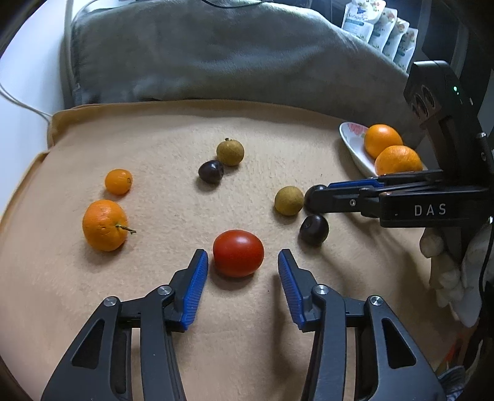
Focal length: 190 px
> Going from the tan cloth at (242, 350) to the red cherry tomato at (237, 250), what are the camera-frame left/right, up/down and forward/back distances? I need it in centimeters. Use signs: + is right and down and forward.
(-0.3, -6.1, +1.9)
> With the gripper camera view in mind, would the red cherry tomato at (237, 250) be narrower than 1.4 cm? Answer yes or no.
No.
